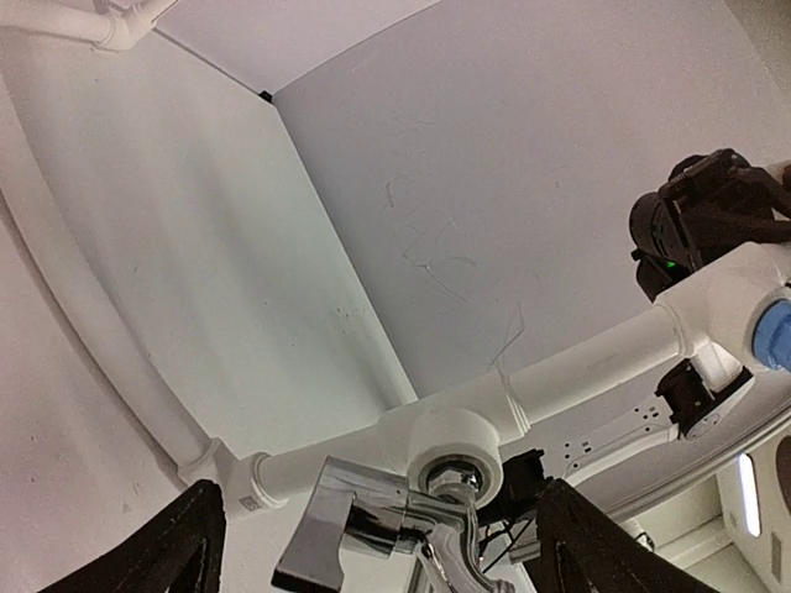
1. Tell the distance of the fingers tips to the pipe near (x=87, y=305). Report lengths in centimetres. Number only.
18
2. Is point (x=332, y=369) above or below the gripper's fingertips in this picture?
above
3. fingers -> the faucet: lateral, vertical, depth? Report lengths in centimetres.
left: 1; down: 2; forward: 1
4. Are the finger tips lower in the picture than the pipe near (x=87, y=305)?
yes
